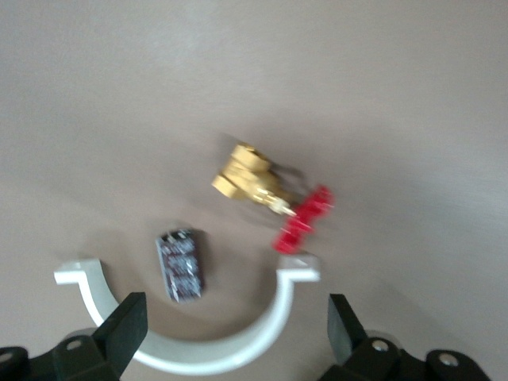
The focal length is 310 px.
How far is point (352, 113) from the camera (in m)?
0.207
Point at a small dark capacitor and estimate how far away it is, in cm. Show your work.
Pixel: (180, 264)
Edges: (175, 230), (186, 301)
Size in pixels = sqrt((186 - 175)^2 + (301 - 230)^2) = 72 px
Real size ≈ 5.2 cm
Distance = focal length * real size / size in pixels = 310 * 5.2 / 72 = 22.4 cm
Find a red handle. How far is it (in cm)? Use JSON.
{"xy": [296, 228], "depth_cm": 18.2}
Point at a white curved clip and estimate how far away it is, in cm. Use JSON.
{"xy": [199, 359], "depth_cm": 24.8}
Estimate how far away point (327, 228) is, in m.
0.228
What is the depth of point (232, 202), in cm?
23.0
